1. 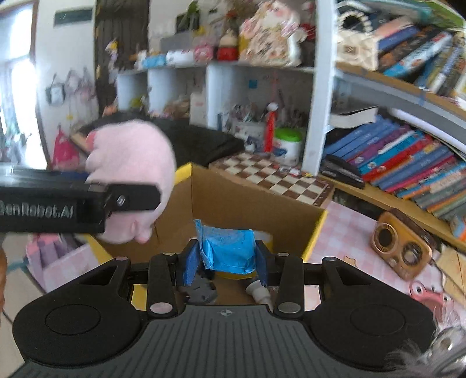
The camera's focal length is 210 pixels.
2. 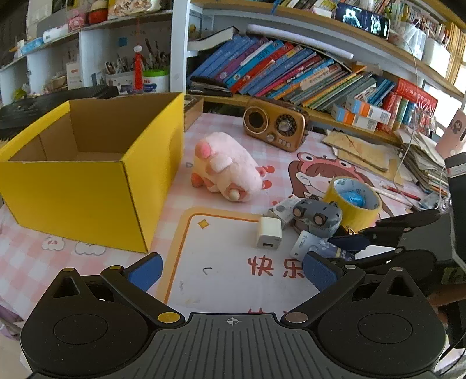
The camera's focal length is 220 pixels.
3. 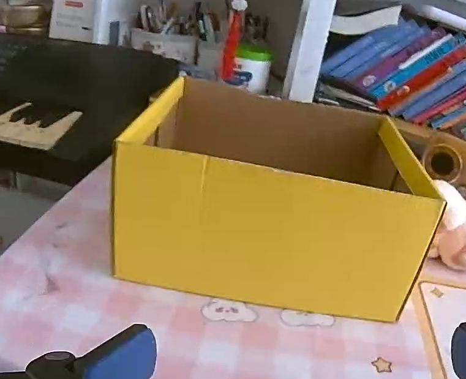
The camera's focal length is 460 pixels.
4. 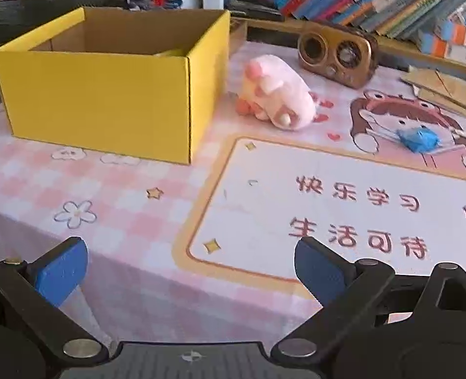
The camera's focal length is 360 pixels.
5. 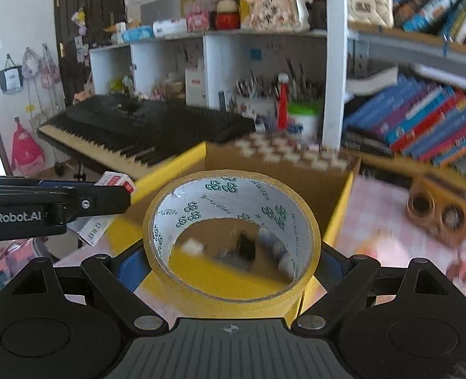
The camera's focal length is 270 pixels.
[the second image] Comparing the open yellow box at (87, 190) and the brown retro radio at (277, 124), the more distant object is the brown retro radio.
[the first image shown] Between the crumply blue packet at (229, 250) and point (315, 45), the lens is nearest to the crumply blue packet at (229, 250).
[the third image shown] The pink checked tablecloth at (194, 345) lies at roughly 31.1 centimeters from the camera.
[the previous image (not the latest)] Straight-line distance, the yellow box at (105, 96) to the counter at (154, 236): 15.2 centimeters.
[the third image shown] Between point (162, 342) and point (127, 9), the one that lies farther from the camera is point (127, 9).
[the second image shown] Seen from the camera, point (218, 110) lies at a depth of 62.9 centimeters.
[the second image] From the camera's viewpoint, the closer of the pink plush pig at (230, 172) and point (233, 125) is the pink plush pig at (230, 172).
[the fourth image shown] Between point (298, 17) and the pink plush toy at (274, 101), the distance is 44.1 centimeters.
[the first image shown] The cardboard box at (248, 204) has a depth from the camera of 33.9 centimeters.
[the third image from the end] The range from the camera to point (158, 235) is 33.9 centimeters.
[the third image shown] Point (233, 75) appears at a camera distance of 79.7 centimeters.
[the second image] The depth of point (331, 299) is 6.8 centimeters.
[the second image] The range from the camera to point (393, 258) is 13.2 centimeters.
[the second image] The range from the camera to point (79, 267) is 19.6 centimeters.
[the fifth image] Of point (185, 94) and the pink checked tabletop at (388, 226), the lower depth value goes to the pink checked tabletop at (388, 226).
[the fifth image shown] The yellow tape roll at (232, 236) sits 42.5 centimeters from the camera.
